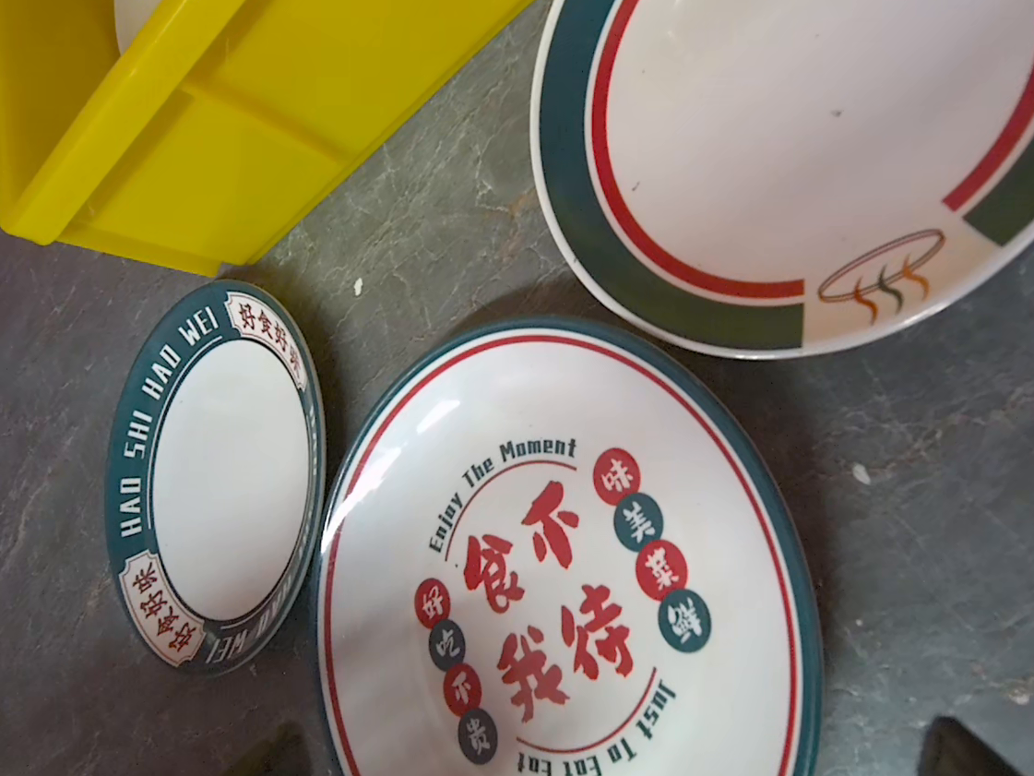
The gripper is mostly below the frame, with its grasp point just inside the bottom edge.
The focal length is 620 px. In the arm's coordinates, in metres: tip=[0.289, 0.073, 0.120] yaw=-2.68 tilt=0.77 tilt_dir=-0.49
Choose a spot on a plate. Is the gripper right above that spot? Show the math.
Plate: pixel (840, 64)
Spot straight below the gripper: (765, 654)
Error right in the image ≈ 0.025 m
Error up in the image ≈ 0.163 m
Image right, in the arm's axes = (cos(yaw), sin(yaw)) = (cos(-2.68), sin(-2.68)) = (-0.895, -0.445)
Image up, in the arm's axes = (-sin(yaw), cos(yaw)) = (0.445, -0.895)
Move = error right · image right + error up · image up = 0.025 · (-0.895, -0.445) + 0.163 · (0.445, -0.895) = (0.050, -0.157) m
Goal = tip + move = (0.289, 0.073) + (0.050, -0.157) = (0.339, -0.084) m
Distance to move = √(0.050² + (-0.157)²) = 0.165 m
Lined up (within 0.02 m)? 0.165 ≥ 0.02, so no
